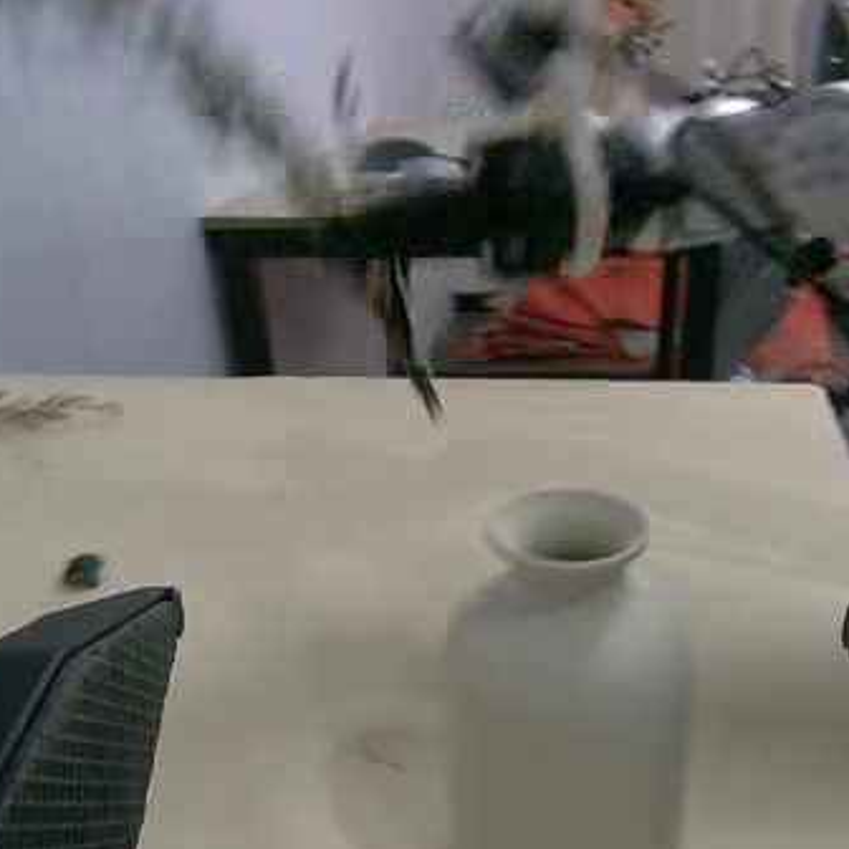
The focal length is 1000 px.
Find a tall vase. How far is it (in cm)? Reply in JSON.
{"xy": [567, 650], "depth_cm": 26.0}
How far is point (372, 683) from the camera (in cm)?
42.2
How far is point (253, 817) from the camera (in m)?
0.357
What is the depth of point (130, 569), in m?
0.523
